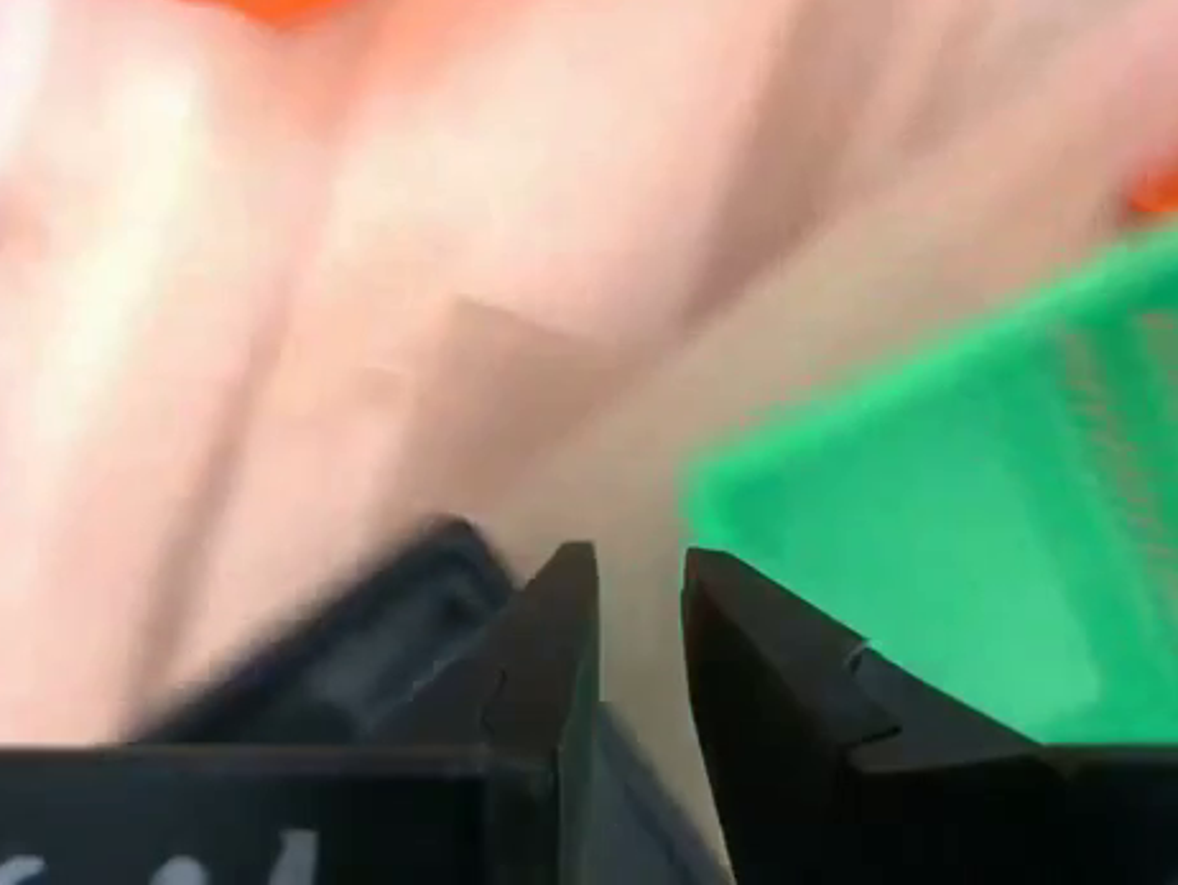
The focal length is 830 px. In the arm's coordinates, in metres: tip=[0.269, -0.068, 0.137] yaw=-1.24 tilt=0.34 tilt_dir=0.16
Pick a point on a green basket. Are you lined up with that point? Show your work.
Green basket: pixel (1061, 506)
Spot straight below the gripper: (587, 493)
Offset right in the picture ≈ 0.122 m
Offset up in the picture ≈ -0.003 m
Picture right, in the arm's axes = (cos(yaw), sin(yaw)) = (cos(-1.24), sin(-1.24)) = (0.325, -0.946)
Picture up, in the arm's axes = (-sin(yaw), cos(yaw)) = (0.946, 0.325)
Move = offset right × picture right + offset up × picture up = 0.122 × (0.325, -0.946) + (-0.003) × (0.946, 0.325) = (0.037, -0.116) m
New position = tip + move = (0.269, -0.068) + (0.037, -0.116) = (0.306, -0.184) m
Distance to move = √(0.037² + (-0.116)²) = 0.122 m
Lined up (within 0.02 m)? 0.122 ≥ 0.02, so no
